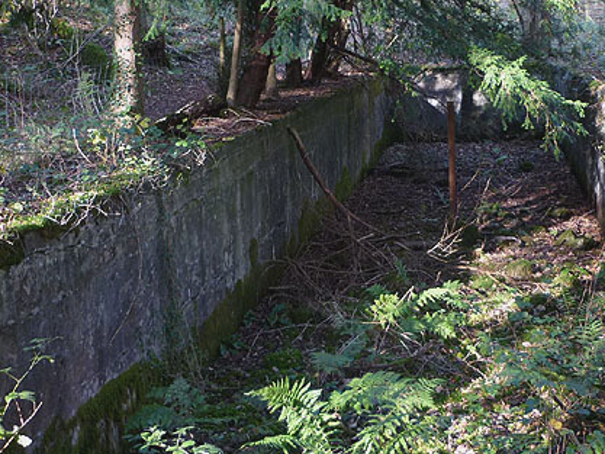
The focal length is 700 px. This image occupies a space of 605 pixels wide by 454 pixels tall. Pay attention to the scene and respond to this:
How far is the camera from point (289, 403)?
4.63 meters

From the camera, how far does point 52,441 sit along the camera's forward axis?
14.4 feet

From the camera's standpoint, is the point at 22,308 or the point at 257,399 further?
the point at 257,399

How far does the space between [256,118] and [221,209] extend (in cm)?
162

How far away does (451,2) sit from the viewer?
8692 mm

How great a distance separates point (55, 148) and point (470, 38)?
4.78 meters

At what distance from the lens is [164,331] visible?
5.99 meters

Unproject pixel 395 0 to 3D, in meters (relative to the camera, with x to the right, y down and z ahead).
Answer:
(1.01, -2.45, 7.53)

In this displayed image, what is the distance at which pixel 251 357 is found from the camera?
23.0 feet

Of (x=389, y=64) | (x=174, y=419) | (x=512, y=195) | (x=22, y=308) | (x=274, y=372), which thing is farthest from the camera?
(x=512, y=195)

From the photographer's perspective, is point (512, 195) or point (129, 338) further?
point (512, 195)

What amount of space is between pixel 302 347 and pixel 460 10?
15.0 feet

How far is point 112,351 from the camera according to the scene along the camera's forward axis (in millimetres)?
5137

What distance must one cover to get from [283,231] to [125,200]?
3.83 m

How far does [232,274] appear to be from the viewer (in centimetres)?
745

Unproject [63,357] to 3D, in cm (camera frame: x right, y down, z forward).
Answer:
(-149, 81, 450)

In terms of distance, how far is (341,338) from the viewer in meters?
7.19

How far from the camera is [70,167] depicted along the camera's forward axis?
567cm

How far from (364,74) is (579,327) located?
855 cm

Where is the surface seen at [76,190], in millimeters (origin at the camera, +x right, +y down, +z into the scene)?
(-1609, -260, 5133)

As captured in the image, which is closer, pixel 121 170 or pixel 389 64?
pixel 121 170

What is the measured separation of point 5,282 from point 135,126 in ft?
8.38

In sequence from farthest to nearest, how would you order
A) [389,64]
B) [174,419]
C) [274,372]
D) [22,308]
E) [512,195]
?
[512,195], [389,64], [274,372], [174,419], [22,308]
